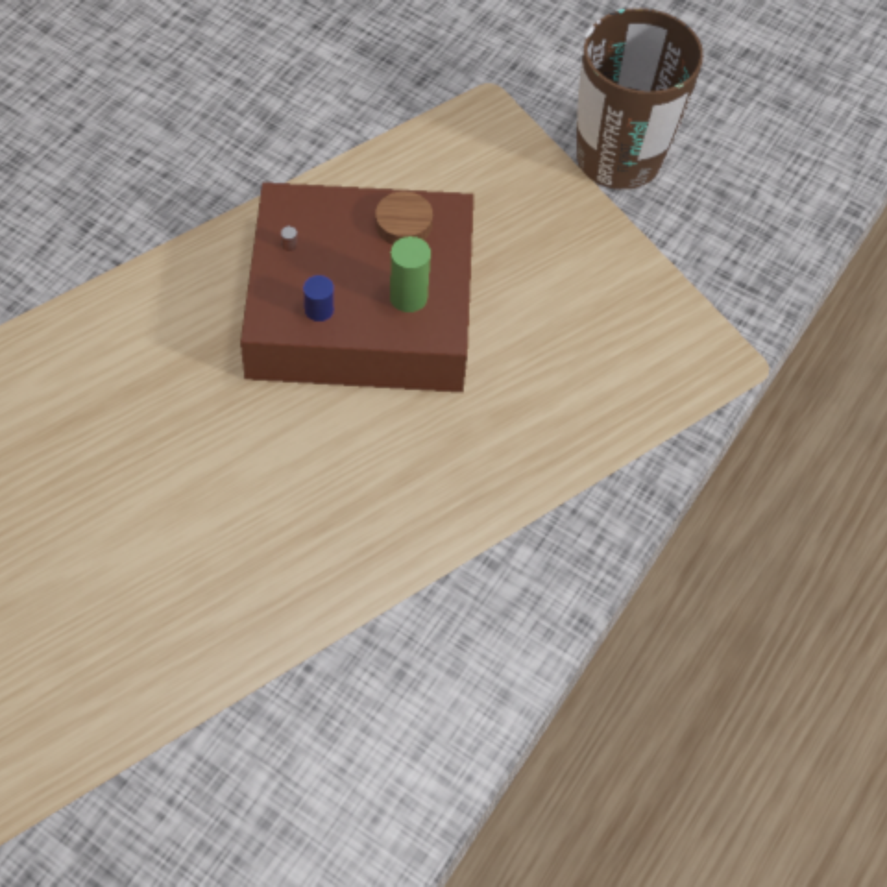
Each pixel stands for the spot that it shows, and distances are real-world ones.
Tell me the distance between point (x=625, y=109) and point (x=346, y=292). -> Roughly 15 centimetres
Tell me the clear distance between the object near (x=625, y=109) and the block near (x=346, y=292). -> Roughly 6 centimetres
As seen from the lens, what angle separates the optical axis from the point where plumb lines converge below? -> Roughly 31 degrees
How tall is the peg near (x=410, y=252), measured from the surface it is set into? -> Roughly 3 centimetres
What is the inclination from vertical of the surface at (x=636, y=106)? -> Roughly 2 degrees
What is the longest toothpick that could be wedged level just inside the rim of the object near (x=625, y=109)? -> Roughly 5 centimetres
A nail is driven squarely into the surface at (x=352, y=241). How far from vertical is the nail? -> Roughly 0 degrees
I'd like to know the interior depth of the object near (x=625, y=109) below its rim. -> Roughly 7 centimetres
